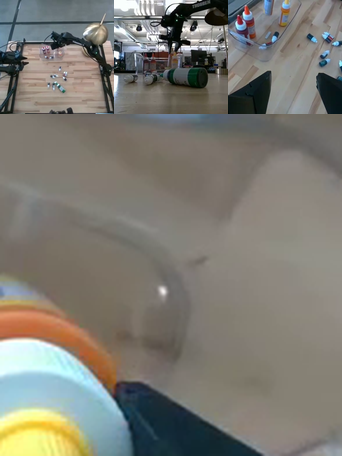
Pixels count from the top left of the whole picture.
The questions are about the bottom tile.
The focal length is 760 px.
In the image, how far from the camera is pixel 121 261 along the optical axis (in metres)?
0.230

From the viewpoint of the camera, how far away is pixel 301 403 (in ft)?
0.787

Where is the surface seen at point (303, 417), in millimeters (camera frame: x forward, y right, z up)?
(240, 37, -39)

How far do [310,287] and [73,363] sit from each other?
14.7 cm

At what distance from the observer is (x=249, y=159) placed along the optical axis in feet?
0.776

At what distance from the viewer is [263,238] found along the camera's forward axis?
238 millimetres

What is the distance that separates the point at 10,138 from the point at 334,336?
112 millimetres

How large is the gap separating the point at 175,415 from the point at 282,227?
0.148 meters

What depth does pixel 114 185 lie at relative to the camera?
229 mm

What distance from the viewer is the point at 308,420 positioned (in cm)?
24.0

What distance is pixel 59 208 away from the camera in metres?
0.226

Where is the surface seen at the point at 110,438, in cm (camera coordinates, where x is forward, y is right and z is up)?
(9.6, -0.8, -1.9)

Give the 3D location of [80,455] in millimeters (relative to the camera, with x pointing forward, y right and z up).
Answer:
(92, -11, -21)

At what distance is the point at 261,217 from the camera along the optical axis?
0.237 meters

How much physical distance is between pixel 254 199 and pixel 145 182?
32mm

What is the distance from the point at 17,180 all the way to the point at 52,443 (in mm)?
146

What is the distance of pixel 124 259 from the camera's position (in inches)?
9.05
